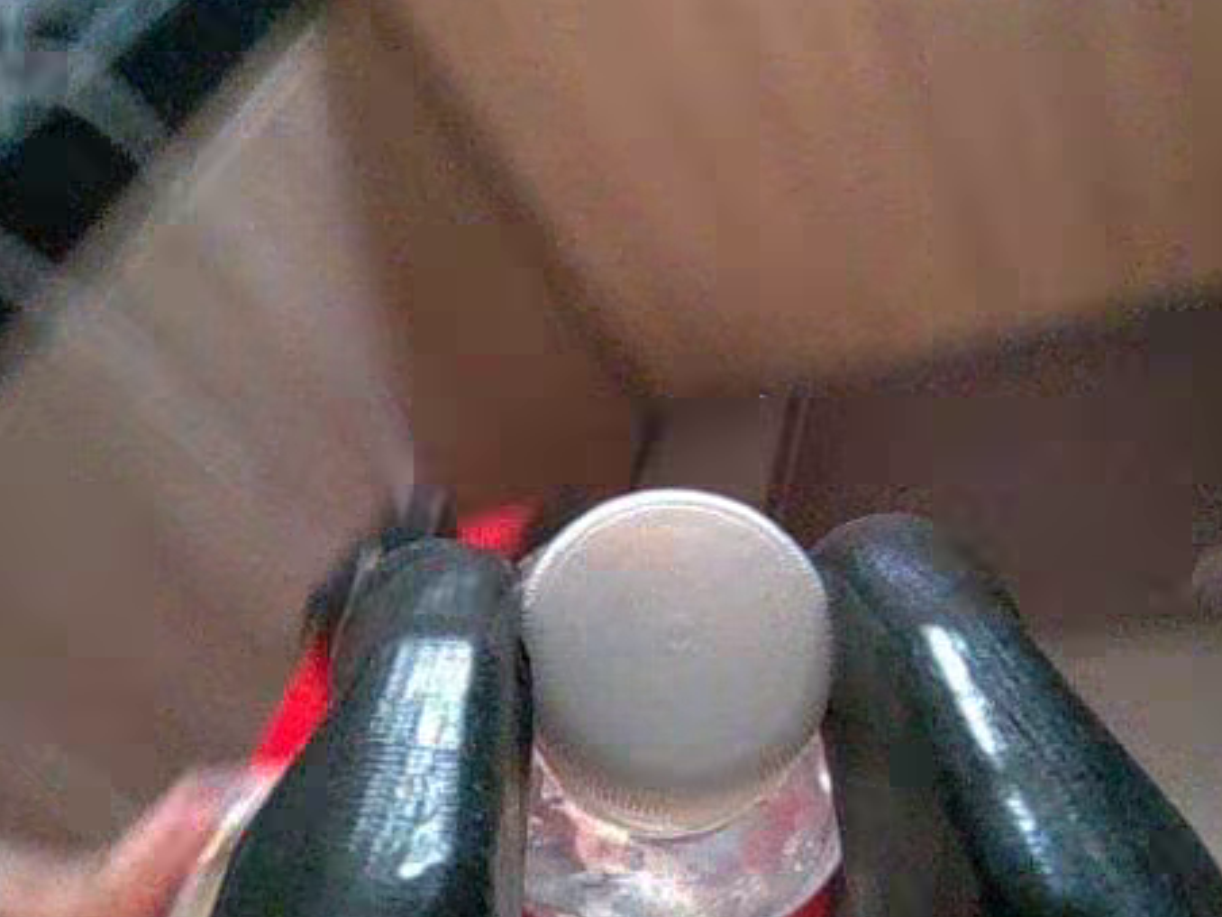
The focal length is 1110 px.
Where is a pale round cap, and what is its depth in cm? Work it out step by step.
Location: (679, 637)
Edges: (677, 490), (677, 829)
Apparent size = 829 − 490 = 339 px
Actual size ≈ 2.8 cm
Depth = focal length × actual size ÷ apparent size = 1110 × 2.8 ÷ 339 = 9.2 cm
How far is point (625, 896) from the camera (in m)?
0.108
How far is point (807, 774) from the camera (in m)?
0.102
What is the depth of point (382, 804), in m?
0.061
